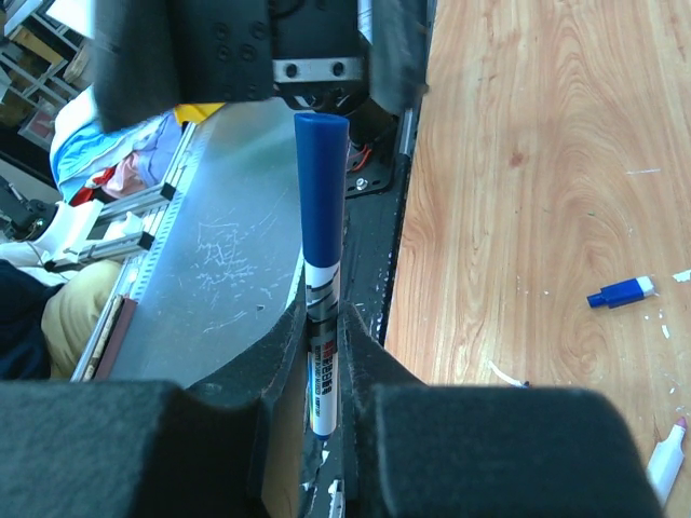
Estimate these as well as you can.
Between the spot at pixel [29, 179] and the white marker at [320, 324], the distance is 441.6 cm.
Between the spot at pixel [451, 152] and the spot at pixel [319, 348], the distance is 37.9 cm.
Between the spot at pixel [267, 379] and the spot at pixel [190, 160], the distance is 85.5 cm.
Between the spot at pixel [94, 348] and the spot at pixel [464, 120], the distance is 61.8 cm.
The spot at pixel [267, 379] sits 7.9 cm from the camera.
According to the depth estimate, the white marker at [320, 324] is 12.5 cm from the camera.
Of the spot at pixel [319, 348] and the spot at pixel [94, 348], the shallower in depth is the spot at pixel [319, 348].
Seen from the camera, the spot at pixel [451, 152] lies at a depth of 45.6 cm.
